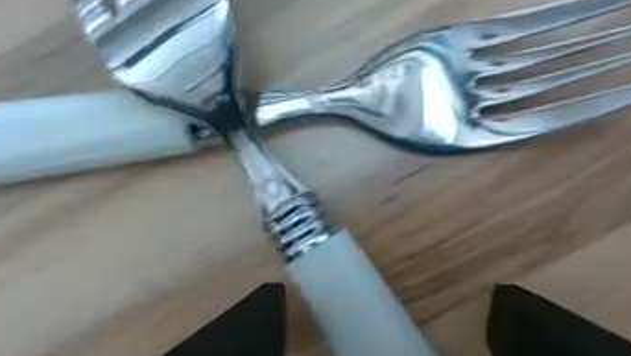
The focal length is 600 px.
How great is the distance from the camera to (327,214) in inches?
4.24

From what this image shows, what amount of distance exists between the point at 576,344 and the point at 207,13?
0.08 m

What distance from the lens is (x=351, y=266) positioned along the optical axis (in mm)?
103

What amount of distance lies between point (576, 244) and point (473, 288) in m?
0.02

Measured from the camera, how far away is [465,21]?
0.11 meters

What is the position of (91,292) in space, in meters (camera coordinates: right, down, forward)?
(-0.041, 0.021, 0.111)

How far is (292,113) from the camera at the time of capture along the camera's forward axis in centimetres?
11.0

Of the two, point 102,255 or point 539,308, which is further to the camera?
point 102,255

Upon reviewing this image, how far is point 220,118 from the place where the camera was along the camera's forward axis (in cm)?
10.8

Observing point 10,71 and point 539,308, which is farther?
point 10,71

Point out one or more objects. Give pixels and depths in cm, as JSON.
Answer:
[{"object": "white-handled fork", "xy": [349, 303], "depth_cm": 10.2}]

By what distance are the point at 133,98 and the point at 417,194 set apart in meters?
0.06

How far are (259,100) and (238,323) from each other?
4.3 centimetres

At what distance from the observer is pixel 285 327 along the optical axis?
0.346 feet

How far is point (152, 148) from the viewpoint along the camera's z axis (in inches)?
4.37

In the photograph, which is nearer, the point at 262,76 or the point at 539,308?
the point at 539,308

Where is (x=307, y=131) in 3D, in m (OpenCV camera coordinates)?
(-0.001, -0.008, 0.111)

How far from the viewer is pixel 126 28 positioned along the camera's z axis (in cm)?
10.7
